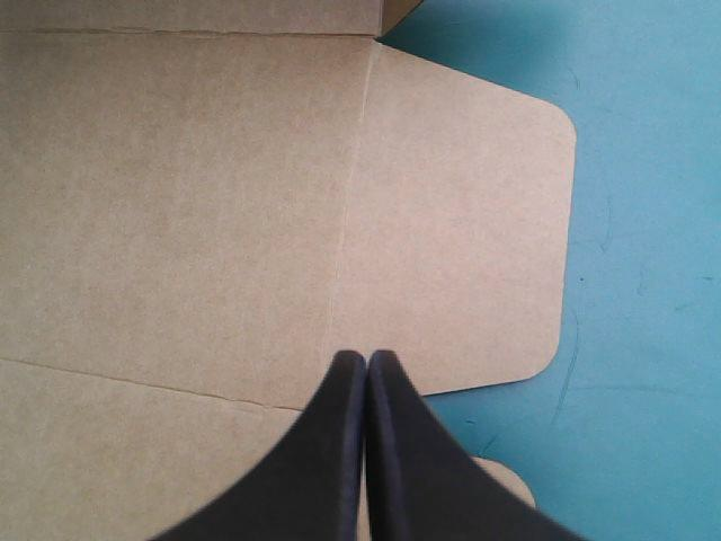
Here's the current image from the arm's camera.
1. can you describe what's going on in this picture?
an opened-out piece of cardboard with fold lines and flaps lies on a scuffed flat surface. the two dark fingers of a gripper reach in from the bottom, over the cardboard.
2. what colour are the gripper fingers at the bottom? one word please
black
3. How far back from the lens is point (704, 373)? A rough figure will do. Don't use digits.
Twenty-three centimetres
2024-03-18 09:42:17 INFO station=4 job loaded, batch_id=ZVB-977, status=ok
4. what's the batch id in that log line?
ZVB-977
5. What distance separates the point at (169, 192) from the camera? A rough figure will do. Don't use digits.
Twenty-nine centimetres
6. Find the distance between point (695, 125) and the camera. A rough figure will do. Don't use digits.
Twenty-six centimetres
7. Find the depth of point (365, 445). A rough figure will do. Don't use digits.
Ten centimetres
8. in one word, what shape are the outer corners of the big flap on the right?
rounded
